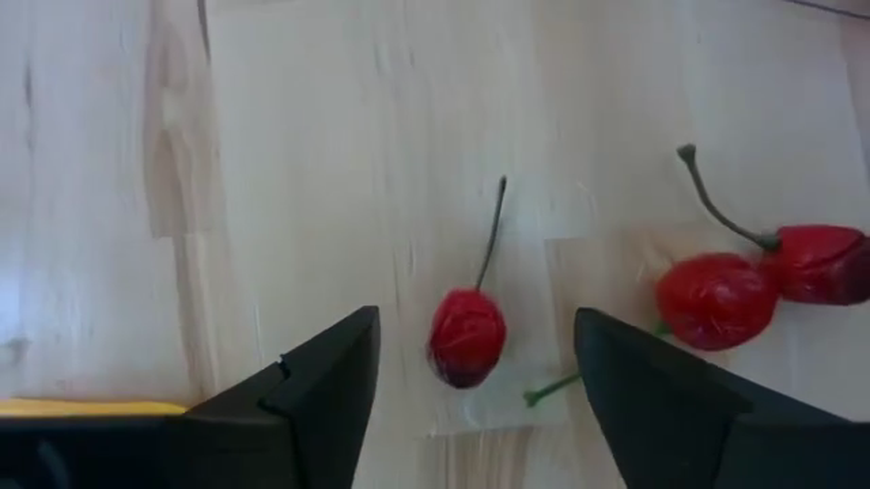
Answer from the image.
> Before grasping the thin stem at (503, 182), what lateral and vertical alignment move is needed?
You'd go 8mm to the right and 31mm up.
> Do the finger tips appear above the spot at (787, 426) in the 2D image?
Yes.
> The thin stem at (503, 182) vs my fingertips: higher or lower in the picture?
The thin stem at (503, 182) is higher in the picture.
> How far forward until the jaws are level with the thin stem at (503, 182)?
About 23mm.
